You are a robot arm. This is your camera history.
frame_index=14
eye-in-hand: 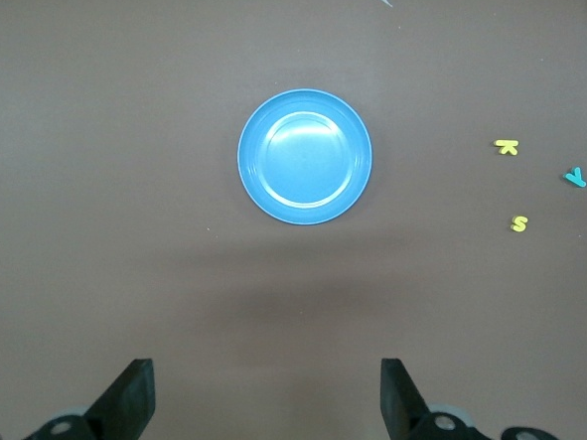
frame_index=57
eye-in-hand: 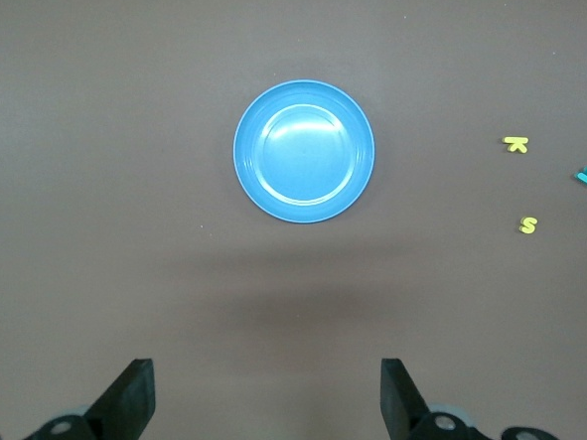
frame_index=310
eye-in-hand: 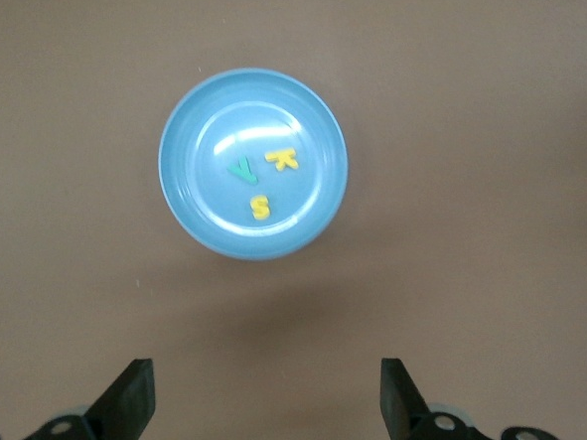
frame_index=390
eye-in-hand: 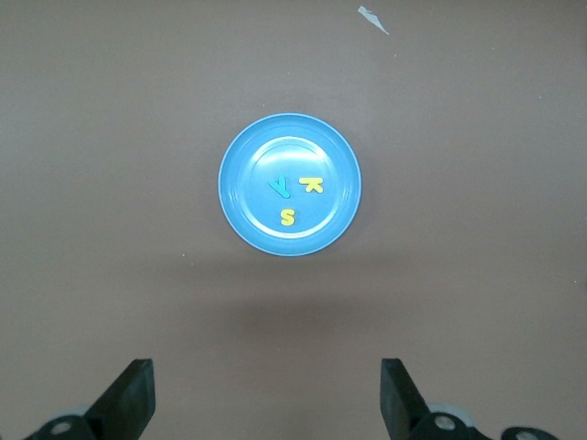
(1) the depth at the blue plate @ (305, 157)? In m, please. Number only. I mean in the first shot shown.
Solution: 0.582
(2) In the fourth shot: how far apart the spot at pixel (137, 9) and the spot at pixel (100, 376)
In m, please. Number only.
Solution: 0.544
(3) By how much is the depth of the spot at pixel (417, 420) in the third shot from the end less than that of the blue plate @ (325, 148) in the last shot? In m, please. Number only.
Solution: 0.429
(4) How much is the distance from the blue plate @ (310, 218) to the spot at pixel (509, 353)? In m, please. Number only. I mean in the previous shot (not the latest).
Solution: 0.305
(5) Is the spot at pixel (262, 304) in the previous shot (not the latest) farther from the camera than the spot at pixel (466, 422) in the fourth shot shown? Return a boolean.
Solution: false
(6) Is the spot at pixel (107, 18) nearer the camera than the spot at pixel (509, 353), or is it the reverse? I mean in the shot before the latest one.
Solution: spot at pixel (107, 18)
